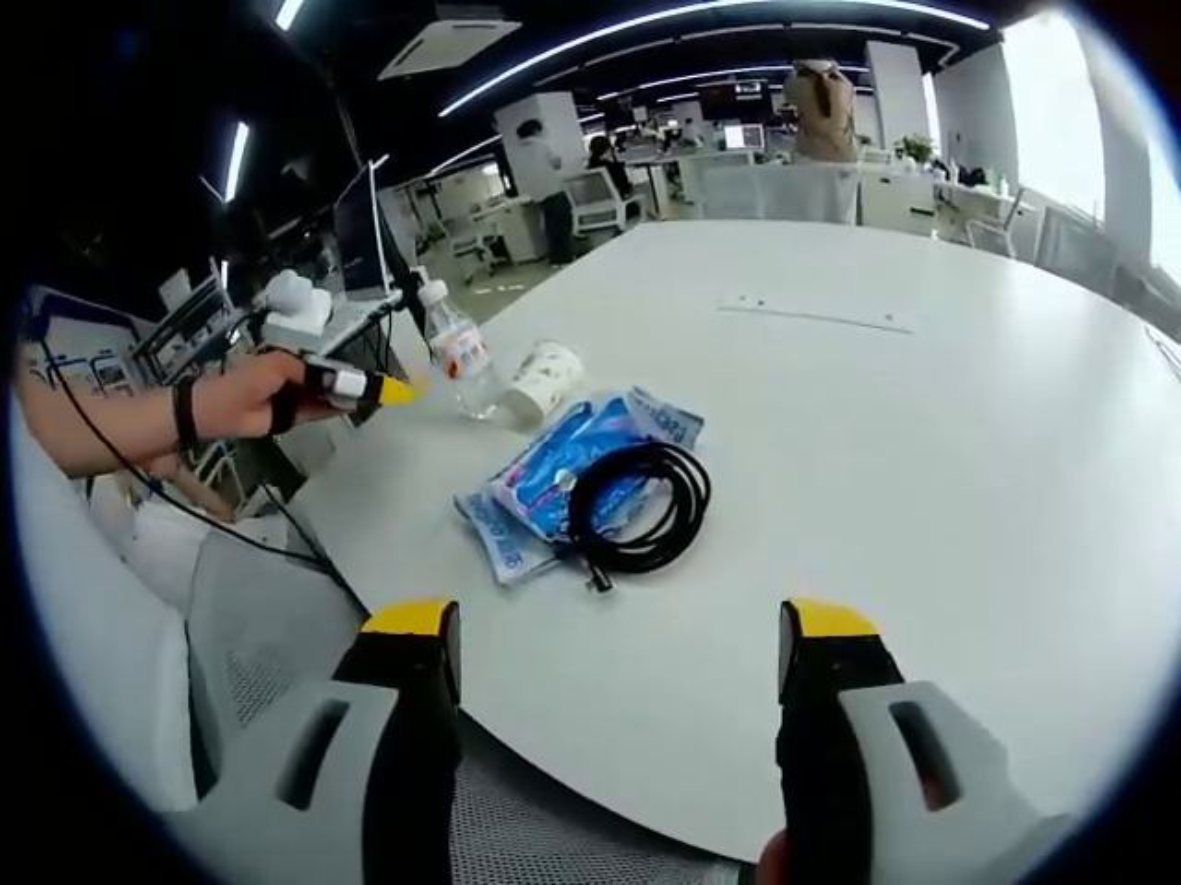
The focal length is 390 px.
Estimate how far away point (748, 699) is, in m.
0.179
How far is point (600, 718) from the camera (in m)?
0.191
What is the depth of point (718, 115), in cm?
244.9
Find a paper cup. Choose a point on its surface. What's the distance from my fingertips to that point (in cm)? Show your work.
Where the fingertips would meet: pixel (640, 590), depth ≈ 12.8 cm
Paper cup: pixel (547, 377), depth ≈ 41.1 cm
Forward = object depth − fingertip depth = 41.1 − 12.8 = 28.3 cm
Right of the fingertips ≈ -7.6 cm
Down from the fingertips ≈ -11.4 cm
Distance = √(forward² + right² + down²) = √(28.3² + (-7.6)² + (-11.4)²) = 31.4 cm
